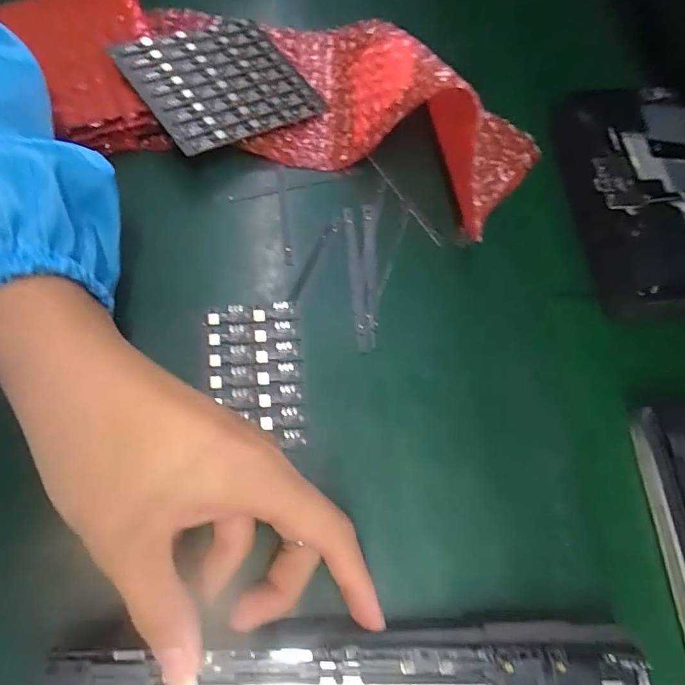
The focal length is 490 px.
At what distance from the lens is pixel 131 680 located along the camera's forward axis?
18.3 centimetres

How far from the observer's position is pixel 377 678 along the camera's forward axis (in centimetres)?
19.5

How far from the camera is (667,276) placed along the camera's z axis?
29.6 cm

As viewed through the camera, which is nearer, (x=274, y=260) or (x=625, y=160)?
(x=274, y=260)

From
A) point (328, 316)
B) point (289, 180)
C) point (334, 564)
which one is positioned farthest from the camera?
point (289, 180)

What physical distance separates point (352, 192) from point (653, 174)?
0.18 m

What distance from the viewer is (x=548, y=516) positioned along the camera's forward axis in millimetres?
254

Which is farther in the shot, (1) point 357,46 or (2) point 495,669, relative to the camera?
(1) point 357,46

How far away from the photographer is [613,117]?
1.070 ft

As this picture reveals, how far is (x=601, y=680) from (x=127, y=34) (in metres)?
0.43

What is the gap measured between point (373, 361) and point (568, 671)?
15.9 cm

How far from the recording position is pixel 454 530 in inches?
9.70

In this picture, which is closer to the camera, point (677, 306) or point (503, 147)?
point (677, 306)

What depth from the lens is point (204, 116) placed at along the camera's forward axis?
0.971 ft

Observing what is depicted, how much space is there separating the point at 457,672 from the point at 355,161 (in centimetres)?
27.2

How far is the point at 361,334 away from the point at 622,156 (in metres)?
0.20

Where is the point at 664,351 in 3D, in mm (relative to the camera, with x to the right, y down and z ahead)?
(184, 5, 295)

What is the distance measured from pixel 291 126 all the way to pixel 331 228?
7.6cm

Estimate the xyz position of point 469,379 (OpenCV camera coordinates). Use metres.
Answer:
(0.069, 0.021, 0.275)

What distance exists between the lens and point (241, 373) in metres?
0.26

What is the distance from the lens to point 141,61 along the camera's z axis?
29.9 centimetres

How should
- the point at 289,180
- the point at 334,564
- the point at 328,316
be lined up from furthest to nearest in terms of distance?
the point at 289,180
the point at 328,316
the point at 334,564

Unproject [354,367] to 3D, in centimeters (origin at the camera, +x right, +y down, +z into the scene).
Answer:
(0.6, 1.4, 26.9)
